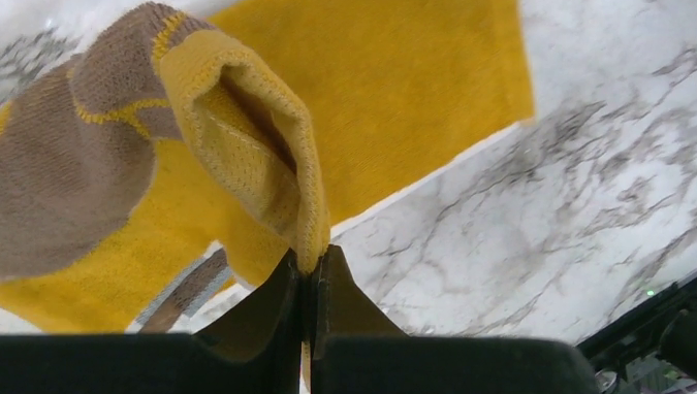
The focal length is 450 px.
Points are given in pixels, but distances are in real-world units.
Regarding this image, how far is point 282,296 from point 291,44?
0.148 meters

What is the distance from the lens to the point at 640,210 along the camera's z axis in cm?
35.3

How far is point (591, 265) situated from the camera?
359 mm

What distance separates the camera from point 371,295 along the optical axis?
0.295 m

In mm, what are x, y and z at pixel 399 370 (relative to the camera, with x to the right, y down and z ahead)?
(4, 12, 32)

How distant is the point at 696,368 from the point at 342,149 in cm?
37.0

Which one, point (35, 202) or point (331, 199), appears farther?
point (331, 199)

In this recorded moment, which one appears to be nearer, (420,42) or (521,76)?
(420,42)

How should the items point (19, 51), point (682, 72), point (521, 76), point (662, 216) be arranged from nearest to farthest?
1. point (19, 51)
2. point (521, 76)
3. point (682, 72)
4. point (662, 216)

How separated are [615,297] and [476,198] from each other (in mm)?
191

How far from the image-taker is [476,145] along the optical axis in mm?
279

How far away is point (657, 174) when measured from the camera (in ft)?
1.128

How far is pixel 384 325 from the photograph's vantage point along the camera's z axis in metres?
0.082

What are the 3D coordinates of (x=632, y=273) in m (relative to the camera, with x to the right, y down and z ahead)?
(0.238, 0.065, 0.380)

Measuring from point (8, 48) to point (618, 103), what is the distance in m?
0.345

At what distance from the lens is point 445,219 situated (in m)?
0.291

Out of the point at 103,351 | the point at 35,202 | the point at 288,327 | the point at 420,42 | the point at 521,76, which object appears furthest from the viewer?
the point at 521,76

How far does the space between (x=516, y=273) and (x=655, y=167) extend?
132mm

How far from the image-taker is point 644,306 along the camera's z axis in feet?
1.335

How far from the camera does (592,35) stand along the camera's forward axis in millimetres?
276

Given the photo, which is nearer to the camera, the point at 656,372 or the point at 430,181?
the point at 430,181

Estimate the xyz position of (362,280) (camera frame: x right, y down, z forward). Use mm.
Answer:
(9, 53, 288)

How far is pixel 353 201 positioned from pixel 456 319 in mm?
139
